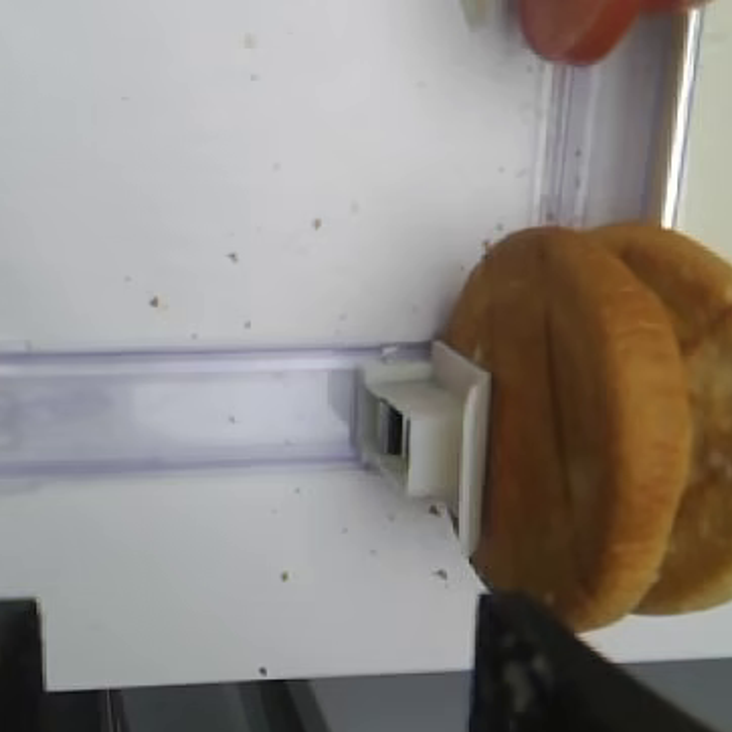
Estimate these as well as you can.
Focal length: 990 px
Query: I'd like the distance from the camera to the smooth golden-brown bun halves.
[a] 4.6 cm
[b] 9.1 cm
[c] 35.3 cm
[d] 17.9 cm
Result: d
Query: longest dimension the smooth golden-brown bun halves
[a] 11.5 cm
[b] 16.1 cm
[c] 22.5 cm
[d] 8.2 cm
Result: d
